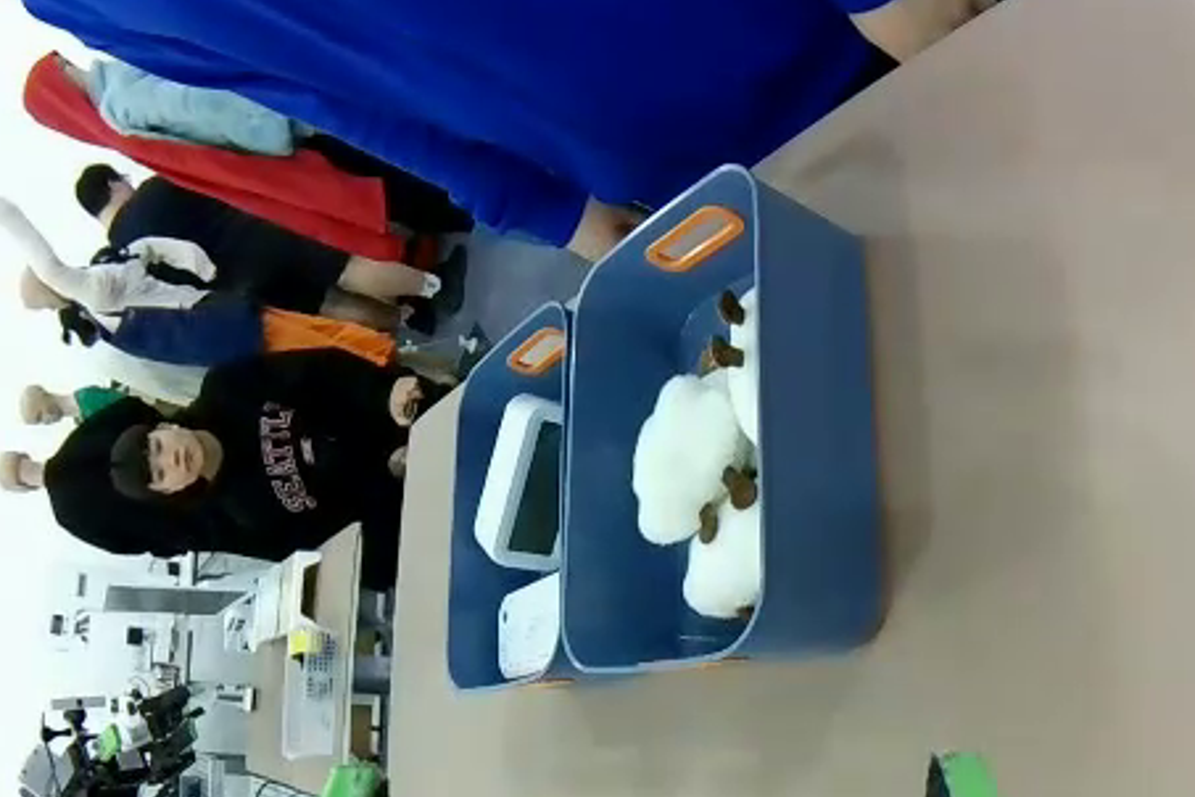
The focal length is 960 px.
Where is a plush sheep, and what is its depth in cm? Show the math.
Pixel: (689, 447)
Edges: (680, 375), (700, 527)
Apparent size = √((700 - 680)² + (527 - 375)²) = 153 px
Real size ≈ 8.8 cm
Distance from the camera = focal length × real size / apparent size = 960 × 8.8 / 153 = 55.2 cm
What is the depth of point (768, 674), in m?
0.575
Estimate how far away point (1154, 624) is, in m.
0.361
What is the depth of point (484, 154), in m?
0.753
